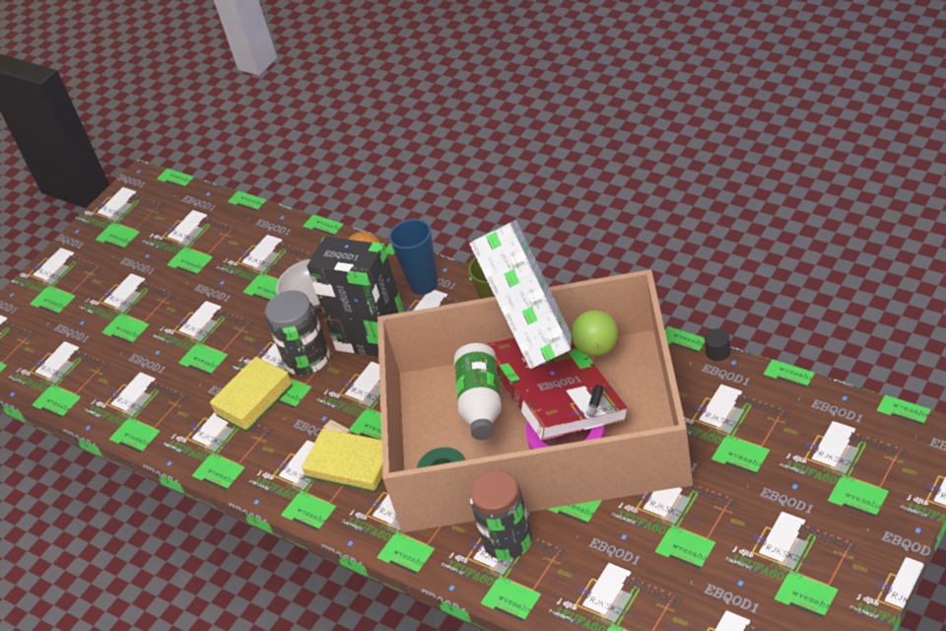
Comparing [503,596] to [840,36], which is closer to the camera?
[503,596]

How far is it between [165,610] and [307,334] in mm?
971

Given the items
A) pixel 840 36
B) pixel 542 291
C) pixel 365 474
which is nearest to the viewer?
pixel 542 291

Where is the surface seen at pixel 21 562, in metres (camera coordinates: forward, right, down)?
(3.107, -0.929, 0.507)

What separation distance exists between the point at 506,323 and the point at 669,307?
45.09 inches

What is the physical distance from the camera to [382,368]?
2.118 m

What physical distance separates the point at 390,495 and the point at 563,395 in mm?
274

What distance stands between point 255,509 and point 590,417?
49.5 cm

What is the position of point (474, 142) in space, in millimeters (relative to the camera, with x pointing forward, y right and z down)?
(3796, 4, -434)

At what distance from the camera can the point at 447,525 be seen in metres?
2.059

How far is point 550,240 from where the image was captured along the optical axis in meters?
3.500

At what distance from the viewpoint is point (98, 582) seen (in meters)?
3.037

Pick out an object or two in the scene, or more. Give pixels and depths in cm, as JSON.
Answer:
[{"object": "sponge", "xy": [345, 460], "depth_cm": 213.7}, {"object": "jar", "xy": [501, 515], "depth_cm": 193.1}]

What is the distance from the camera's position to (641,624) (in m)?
1.900

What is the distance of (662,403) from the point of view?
84.17 inches

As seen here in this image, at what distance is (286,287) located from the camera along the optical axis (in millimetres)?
2425

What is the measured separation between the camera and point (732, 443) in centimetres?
207.2

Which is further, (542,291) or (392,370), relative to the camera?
(392,370)
